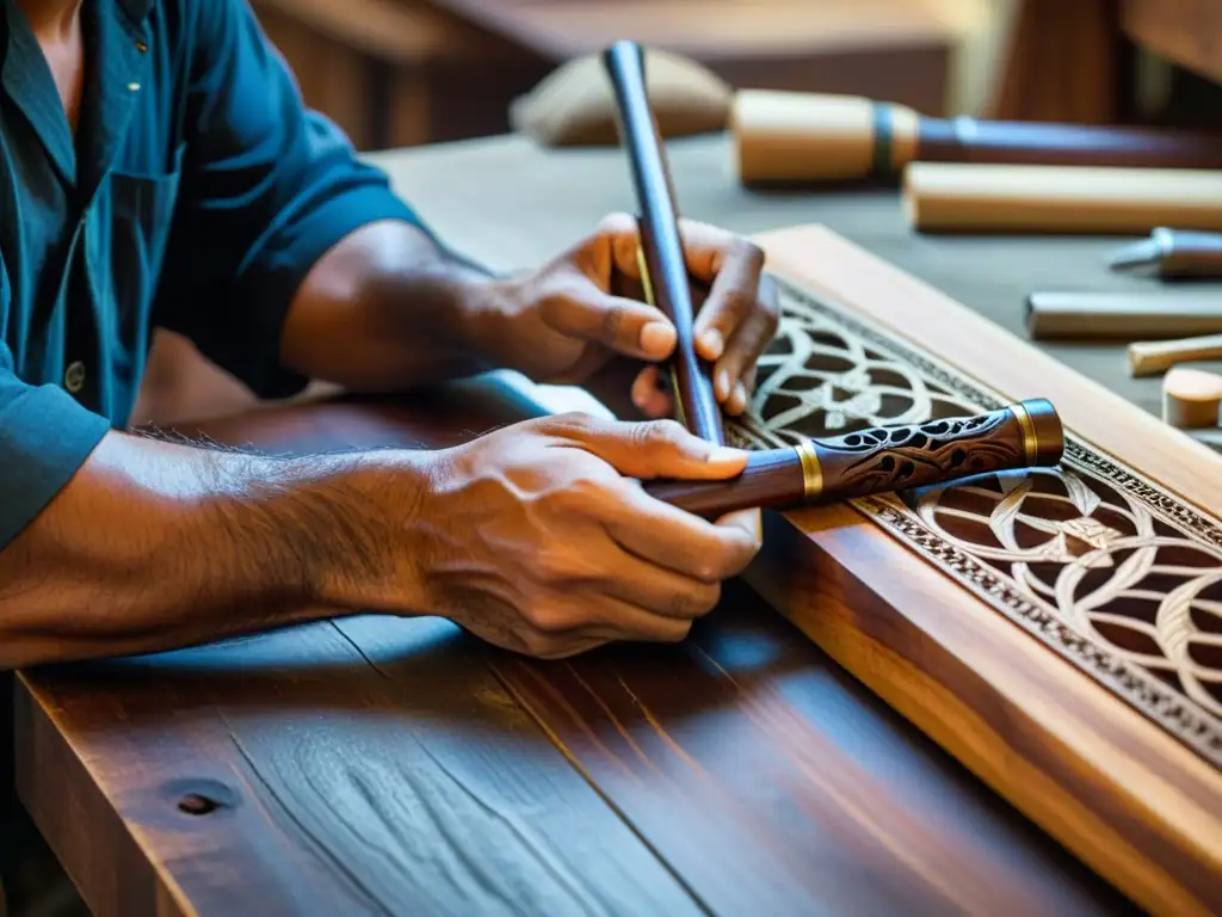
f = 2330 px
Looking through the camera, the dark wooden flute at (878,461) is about 35.2 inches away.
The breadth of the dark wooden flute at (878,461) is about 1.0 inches.
